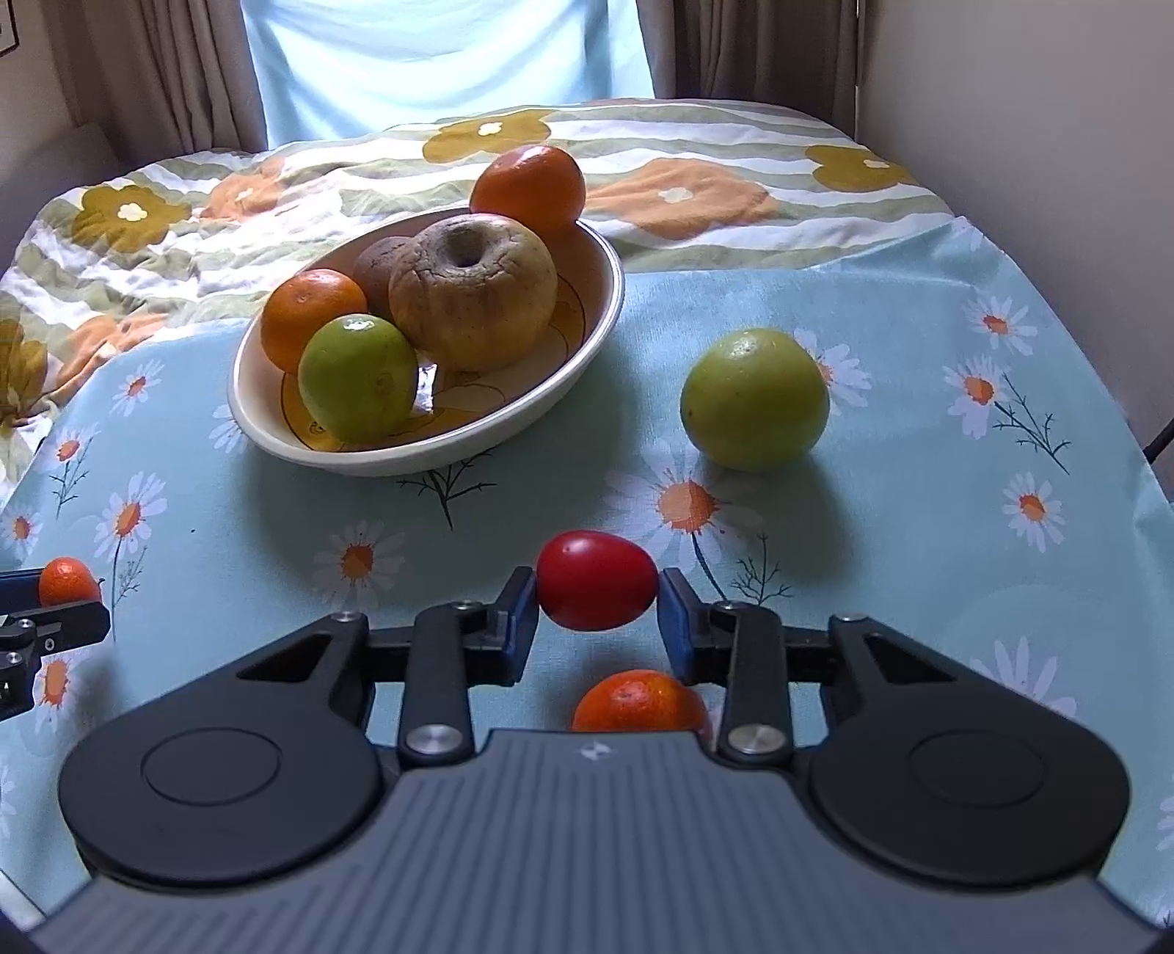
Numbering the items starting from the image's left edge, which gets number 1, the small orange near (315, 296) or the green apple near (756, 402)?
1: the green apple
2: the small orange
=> 2
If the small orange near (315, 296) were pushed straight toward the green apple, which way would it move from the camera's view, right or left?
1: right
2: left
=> 1
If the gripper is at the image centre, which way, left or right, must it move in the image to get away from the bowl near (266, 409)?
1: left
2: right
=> 2
